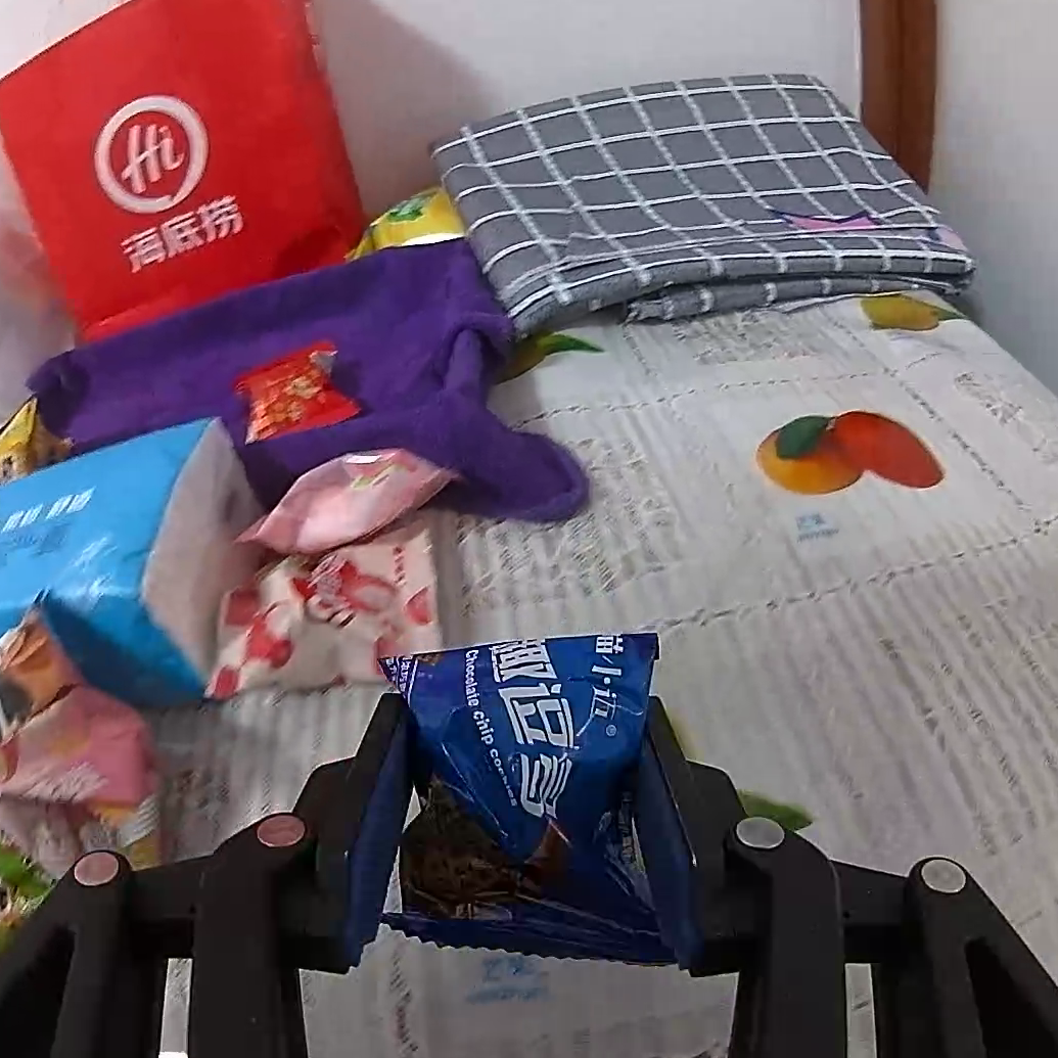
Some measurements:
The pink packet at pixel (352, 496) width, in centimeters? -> Maybe 2.8 centimeters.
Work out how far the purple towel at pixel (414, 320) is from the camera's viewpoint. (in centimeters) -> The camera is 34.7 centimeters from the purple towel at pixel (414, 320).
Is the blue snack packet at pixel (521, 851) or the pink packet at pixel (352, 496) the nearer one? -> The blue snack packet is closest.
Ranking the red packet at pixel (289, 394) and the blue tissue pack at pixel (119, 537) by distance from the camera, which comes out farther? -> The red packet is more distant.
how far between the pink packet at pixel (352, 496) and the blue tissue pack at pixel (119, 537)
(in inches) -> It comes to 3.1 inches.
